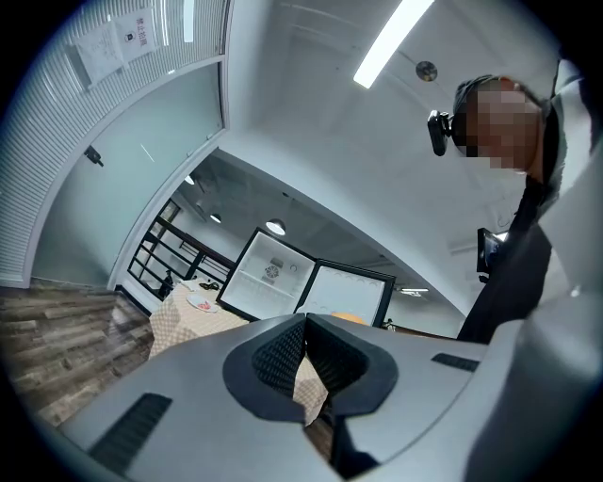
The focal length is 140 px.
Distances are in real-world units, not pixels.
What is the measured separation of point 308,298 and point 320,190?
5.137 feet

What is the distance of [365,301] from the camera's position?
561 mm

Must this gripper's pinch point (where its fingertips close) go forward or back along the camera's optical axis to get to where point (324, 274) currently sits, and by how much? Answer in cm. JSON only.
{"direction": "forward", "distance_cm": 62.2}

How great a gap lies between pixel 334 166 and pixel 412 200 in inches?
72.95

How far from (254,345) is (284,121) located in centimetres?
293.9

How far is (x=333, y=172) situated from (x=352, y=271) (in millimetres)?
1873

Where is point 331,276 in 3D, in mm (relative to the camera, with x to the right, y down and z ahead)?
(142, 175, 709)

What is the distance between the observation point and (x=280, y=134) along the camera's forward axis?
6.443ft

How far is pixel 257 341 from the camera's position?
0.212 ft

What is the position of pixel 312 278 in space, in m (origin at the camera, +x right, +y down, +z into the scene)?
(0.048, 0.196, 0.758)

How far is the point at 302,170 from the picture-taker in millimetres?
1898

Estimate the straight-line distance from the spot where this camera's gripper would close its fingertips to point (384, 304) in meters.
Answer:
0.557

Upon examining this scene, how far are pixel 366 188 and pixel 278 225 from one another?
1.982 metres

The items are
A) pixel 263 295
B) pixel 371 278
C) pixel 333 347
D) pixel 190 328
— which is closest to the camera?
pixel 333 347

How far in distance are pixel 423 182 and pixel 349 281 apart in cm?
289.9

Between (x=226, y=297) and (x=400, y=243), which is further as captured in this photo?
(x=400, y=243)

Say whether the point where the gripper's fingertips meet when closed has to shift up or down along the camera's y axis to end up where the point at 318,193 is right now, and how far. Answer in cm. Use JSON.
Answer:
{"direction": "up", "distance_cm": 71.6}

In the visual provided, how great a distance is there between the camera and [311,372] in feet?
1.412

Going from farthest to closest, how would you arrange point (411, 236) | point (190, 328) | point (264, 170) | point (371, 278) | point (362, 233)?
1. point (411, 236)
2. point (362, 233)
3. point (264, 170)
4. point (371, 278)
5. point (190, 328)

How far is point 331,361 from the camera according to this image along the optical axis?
0.073 m

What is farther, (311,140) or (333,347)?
(311,140)

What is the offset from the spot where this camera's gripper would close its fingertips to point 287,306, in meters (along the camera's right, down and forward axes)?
(-0.101, 0.330, 0.692)

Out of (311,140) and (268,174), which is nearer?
(268,174)

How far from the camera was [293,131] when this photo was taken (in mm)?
2035

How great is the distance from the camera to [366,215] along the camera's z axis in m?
2.053

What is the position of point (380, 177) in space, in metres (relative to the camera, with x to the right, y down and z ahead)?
(1.430, -1.213, 2.334)

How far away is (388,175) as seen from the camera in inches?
94.26
